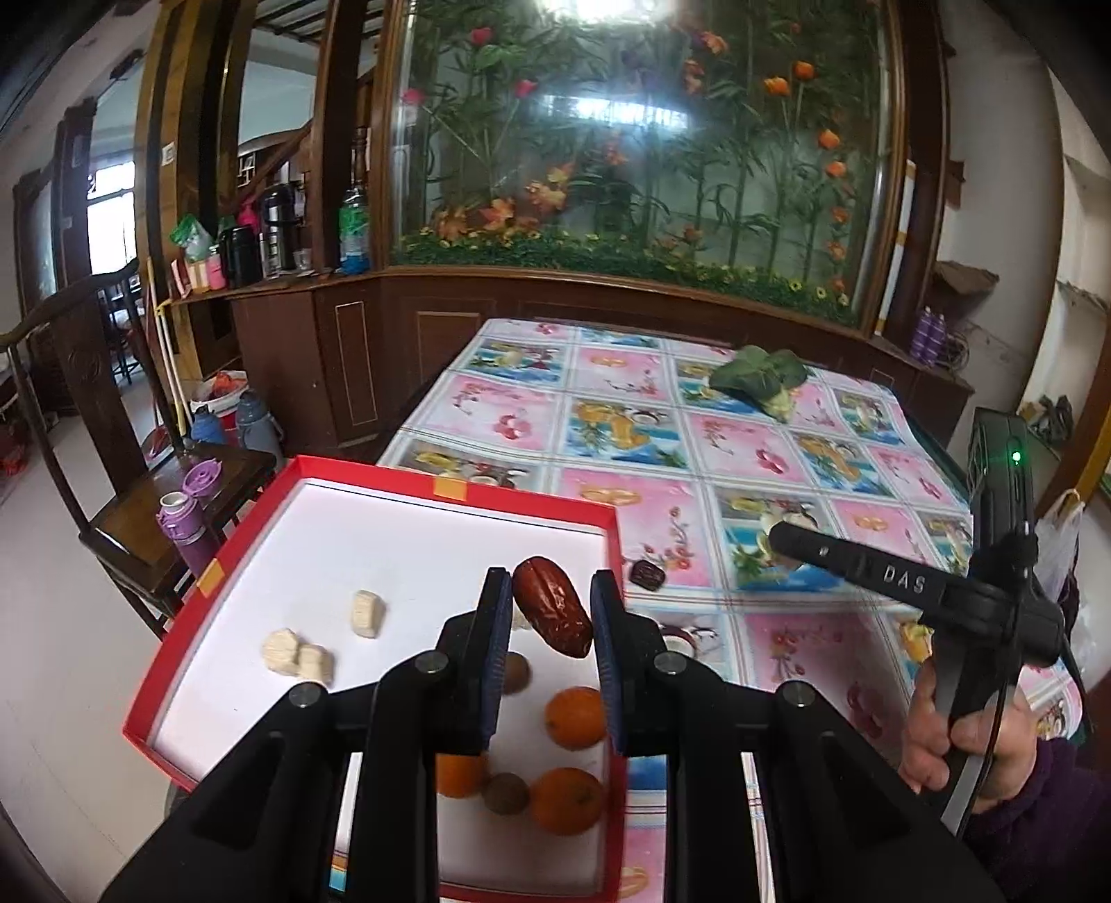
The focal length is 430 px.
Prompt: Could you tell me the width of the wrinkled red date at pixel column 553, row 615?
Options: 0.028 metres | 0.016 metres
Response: 0.016 metres

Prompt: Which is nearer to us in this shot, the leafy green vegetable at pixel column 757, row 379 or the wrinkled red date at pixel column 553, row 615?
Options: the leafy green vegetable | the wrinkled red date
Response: the wrinkled red date

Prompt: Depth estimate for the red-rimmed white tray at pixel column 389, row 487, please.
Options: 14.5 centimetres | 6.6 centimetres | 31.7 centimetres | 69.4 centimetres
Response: 31.7 centimetres

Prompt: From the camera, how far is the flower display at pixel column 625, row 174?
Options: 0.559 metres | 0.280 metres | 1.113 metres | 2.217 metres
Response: 1.113 metres

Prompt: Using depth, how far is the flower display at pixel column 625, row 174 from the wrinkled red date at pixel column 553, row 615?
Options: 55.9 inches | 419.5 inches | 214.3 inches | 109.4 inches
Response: 55.9 inches

